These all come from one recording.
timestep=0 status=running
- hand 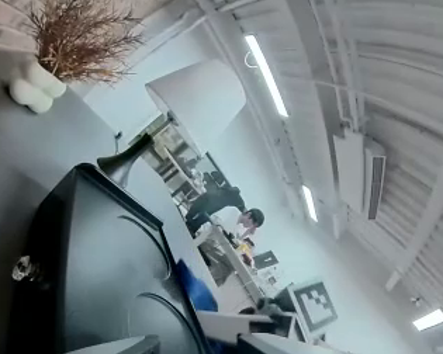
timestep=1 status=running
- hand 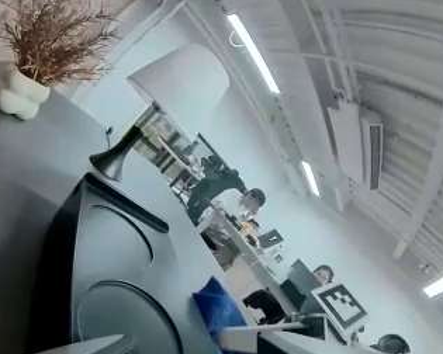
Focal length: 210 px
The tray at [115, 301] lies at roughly 0.12 m from the camera.
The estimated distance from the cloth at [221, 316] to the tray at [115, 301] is 0.13 m.
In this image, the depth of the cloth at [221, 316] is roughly 0.20 m.
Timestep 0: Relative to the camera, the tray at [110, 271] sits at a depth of 0.14 m.
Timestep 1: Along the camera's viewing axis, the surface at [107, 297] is 0.12 m out.
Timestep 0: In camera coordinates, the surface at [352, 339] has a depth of 3.04 m.
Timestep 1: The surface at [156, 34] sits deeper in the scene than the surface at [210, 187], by 0.63 m.
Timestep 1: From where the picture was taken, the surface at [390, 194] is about 3.18 m away.
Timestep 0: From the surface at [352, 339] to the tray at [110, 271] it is 4.90 m.
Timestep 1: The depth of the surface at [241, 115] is 4.13 m.
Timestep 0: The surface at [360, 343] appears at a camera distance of 2.94 m.
